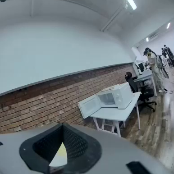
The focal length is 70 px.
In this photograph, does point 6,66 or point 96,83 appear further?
point 96,83

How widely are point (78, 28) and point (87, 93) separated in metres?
1.58

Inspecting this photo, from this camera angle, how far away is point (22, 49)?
0.58 metres

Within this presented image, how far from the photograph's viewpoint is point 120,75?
2.18 m

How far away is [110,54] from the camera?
182.2 cm

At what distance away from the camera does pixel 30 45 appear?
652 mm

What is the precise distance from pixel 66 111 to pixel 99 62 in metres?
1.14

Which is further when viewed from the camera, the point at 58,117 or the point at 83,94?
the point at 83,94

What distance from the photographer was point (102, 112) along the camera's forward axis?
3.110 ft

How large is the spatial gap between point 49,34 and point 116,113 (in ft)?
4.97

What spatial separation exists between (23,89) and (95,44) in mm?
1715

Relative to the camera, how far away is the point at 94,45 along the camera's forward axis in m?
1.50

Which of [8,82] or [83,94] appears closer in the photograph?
[8,82]

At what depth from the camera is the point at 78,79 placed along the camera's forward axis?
46.16 inches

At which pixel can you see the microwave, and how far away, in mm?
(115, 97), 866 mm

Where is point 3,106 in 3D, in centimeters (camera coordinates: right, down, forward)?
(-98.2, 24.3, 40.7)

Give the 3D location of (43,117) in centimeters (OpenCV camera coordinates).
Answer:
(-52.8, 40.4, 69.9)
